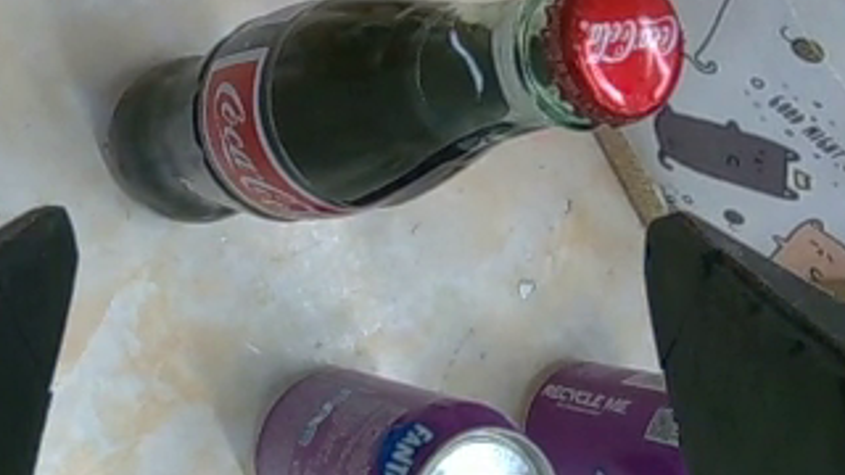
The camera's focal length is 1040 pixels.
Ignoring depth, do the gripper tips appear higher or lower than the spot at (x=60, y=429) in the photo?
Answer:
Higher
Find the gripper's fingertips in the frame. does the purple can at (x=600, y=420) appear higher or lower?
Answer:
Lower
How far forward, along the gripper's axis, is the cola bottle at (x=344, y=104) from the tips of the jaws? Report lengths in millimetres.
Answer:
68 mm
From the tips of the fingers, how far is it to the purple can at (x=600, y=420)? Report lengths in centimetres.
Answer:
28.7 cm
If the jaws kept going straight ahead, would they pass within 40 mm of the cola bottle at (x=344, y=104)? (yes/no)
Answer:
No
